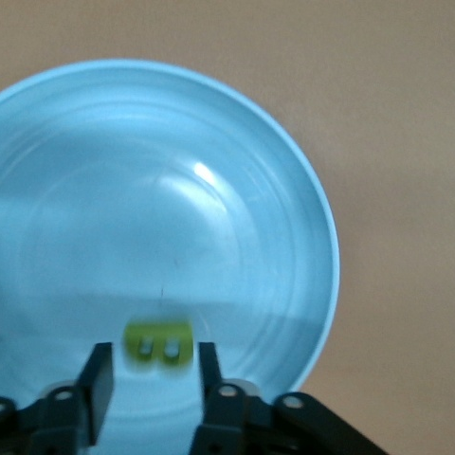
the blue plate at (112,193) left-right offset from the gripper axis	left 21 mm
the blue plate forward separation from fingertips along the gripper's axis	21 mm
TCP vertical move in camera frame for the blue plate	up
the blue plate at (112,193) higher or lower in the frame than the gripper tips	higher
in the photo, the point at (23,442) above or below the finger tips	below
